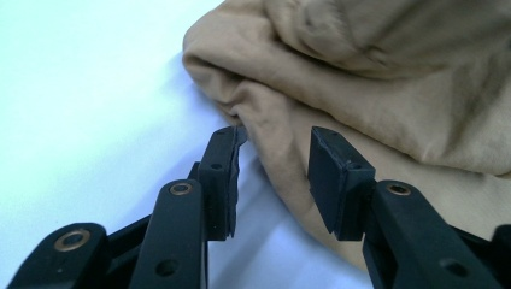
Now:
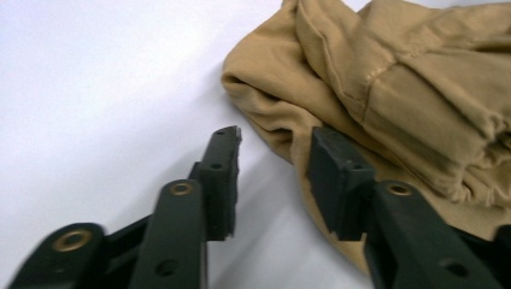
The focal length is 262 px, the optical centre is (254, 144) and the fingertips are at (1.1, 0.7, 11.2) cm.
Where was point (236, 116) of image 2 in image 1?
[206, 105]
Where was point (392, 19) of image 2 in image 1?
out of view
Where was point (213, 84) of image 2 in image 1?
[178, 71]
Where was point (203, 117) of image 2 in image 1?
[171, 108]
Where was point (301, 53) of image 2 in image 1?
[272, 29]
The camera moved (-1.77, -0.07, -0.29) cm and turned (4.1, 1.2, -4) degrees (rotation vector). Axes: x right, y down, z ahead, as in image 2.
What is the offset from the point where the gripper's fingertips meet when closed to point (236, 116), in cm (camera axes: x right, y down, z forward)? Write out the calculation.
Match in image 1: (206, 105)
Lens distortion: small
Corrected for the turn = (206, 105) rotated by (-4.1, -1.2, 4) degrees = (203, 120)
Disparity in x = 203 - 236 = -33 px
Pixels from centre = 203 - 254 = -51 px
Depth = (focal length * move right - pixels from centre * move ahead) / disparity = (262 * (-1.77) - (-51) * (-0.29)) / (-33) = (-463.74 - 14.79) / (-33) = -478.53 / (-33) = 14.5 cm
Right of the camera = (x - centre x) * depth / focal length = (236 - 254) * 14.5 / 262 = -1.0 cm
Down from the camera = (y - centre y) * depth / focal length = (116 - 144) * 14.5 / 262 = -1.5 cm
Offset = (right, down, depth) - fingertips = (-1.0, -1.5, 14.5) - (1.1, 0.7, 11.2) = (-2.1, -2.2, 3.3) cm
Between the fingers? no
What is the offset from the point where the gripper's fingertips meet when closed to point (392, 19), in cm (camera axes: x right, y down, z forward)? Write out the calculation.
Match in image 1: out of view, so can't triangulate
Depth by eye ~ 10.8 cm
Right of the camera = (x - centre x) * depth / focal length = (392 - 254) * 10.8 / 262 = 5.7 cm
Down from the camera = (y - centre y) * depth / focal length = (19 - 144) * 10.8 / 262 = -5.2 cm
Offset = (right, down, depth) - fingertips = (5.7, -5.2, 10.8) - (1.1, 0.7, 11.2) = (4.6, -5.9, -0.4) cm
Between the fingers? no
